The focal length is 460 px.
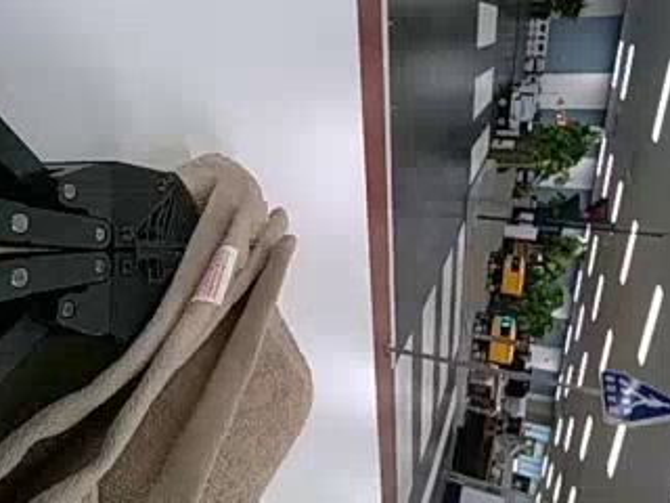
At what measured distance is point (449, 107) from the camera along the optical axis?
4.872 metres

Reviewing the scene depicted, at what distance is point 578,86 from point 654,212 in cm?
730.2

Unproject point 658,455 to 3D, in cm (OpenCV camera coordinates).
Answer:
(394.7, 249.6, 528.7)

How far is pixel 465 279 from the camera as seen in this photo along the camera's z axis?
730.6 cm

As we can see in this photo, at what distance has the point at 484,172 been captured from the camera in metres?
7.667

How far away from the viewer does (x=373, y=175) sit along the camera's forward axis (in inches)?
123.13

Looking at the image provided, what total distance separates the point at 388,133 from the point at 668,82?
21.462 ft

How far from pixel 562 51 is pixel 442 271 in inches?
419.98

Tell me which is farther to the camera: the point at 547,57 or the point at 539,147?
the point at 547,57

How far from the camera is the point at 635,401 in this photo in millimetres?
2858

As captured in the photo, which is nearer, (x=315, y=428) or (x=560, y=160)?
(x=315, y=428)

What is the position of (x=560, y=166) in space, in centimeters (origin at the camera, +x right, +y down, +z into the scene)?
(433.5, -163.2, 847.3)

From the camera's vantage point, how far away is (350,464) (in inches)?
22.39

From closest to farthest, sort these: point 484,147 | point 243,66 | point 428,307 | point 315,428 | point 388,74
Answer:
point 243,66 → point 315,428 → point 388,74 → point 428,307 → point 484,147

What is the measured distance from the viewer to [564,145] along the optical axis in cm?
855.2

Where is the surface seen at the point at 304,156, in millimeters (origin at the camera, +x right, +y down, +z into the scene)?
(-25, -79, 378)

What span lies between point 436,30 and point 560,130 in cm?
590.0

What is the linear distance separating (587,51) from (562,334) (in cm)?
817.7

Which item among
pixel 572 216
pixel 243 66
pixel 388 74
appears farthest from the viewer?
pixel 572 216

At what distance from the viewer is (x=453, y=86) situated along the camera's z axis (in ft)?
16.243

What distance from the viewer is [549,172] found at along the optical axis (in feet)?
27.905

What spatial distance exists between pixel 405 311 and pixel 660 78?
7.073 metres
